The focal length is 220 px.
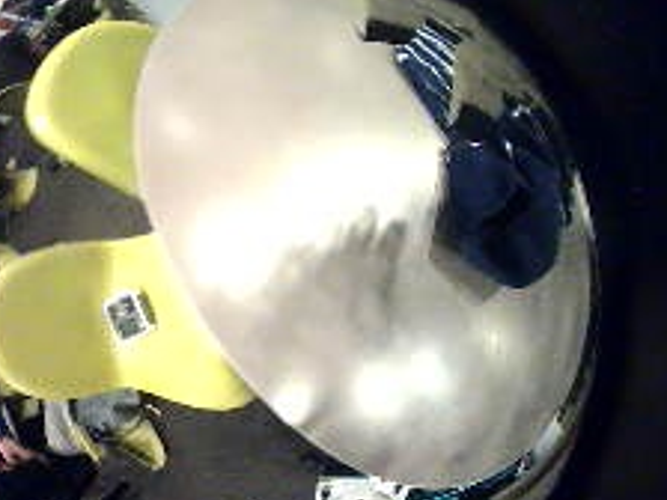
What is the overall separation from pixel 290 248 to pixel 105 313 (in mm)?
689

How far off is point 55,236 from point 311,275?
2.035 m

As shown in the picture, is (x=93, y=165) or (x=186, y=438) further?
(x=186, y=438)

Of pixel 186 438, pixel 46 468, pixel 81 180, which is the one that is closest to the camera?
pixel 46 468

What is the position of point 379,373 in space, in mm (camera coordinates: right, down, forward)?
(47, 98, 185)

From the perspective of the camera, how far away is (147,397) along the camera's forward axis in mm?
760

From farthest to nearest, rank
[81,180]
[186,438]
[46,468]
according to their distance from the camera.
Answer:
[81,180], [186,438], [46,468]

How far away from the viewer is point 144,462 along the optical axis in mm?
587

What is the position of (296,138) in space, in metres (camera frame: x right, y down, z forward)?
(-0.024, -0.099, 0.199)

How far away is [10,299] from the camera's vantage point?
0.116 metres

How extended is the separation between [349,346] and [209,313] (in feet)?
0.412

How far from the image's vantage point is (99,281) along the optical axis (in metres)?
0.396

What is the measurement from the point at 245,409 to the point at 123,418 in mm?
644

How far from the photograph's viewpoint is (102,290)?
407 millimetres

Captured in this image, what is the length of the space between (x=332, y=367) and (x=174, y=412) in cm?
125.5

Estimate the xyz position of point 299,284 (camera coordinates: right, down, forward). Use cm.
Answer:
(-2.7, 2.7, 18.5)

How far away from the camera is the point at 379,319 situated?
0.190 m

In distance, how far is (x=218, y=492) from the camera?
754mm

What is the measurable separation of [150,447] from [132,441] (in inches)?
4.76

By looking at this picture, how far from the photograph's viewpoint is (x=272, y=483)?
0.820 meters

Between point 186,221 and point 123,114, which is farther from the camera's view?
point 123,114

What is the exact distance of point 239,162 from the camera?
19.1cm

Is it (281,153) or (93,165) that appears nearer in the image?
(281,153)
